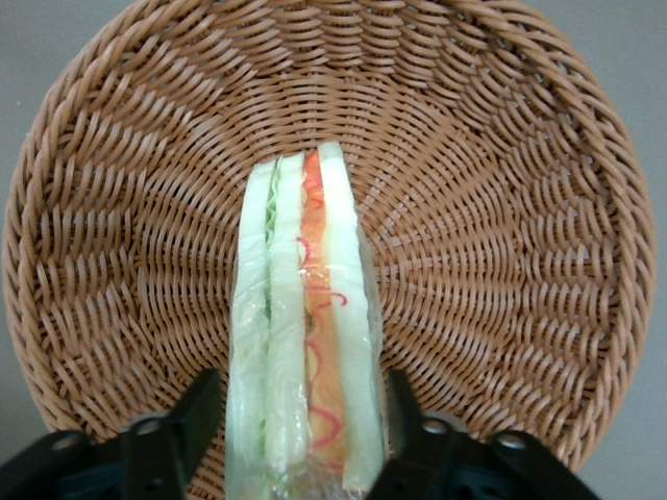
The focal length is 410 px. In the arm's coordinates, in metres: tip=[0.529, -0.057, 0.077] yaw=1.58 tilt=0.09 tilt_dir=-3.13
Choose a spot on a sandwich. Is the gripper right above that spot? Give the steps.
Sandwich: pixel (302, 302)
Going straight down, the gripper lands at: (306, 384)
Gap right in the image ≈ 0.001 m
Gap up in the image ≈ 0.038 m
Image right, in the arm's axes = (cos(yaw), sin(yaw)) = (cos(1.58), sin(1.58)) = (-0.009, 1.000)
Image up, in the arm's axes = (-sin(yaw), cos(yaw)) = (-1.000, -0.009)
Move = gap right × image right + gap up × image up = 0.001 × (-0.009, 1.000) + 0.038 × (-1.000, -0.009) = (-0.038, 0.001) m
New position = tip + move = (0.529, -0.057) + (-0.038, 0.001) = (0.491, -0.056) m
Length of the move = √((-0.038)² + 0.001²) = 0.038 m
Lined up (within 0.02 m)? 0.038 ≥ 0.02, so no
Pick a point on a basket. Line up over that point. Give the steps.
Basket: pixel (521, 208)
Going straight down, the gripper lands at: (306, 384)
Gap right in the image ≈ 0.115 m
Gap up in the image ≈ 0.071 m
Image right, in the arm's axes = (cos(yaw), sin(yaw)) = (cos(1.58), sin(1.58)) = (-0.009, 1.000)
Image up, in the arm's axes = (-sin(yaw), cos(yaw)) = (-1.000, -0.009)
Move = gap right × image right + gap up × image up = 0.115 × (-0.009, 1.000) + 0.071 × (-1.000, -0.009) = (-0.072, 0.114) m
New position = tip + move = (0.529, -0.057) + (-0.072, 0.114) = (0.457, 0.057) m
Length of the move = √((-0.072)² + 0.114²) = 0.135 m
Lined up before moving (within 0.02 m)? 0.135 ≥ 0.02, so no
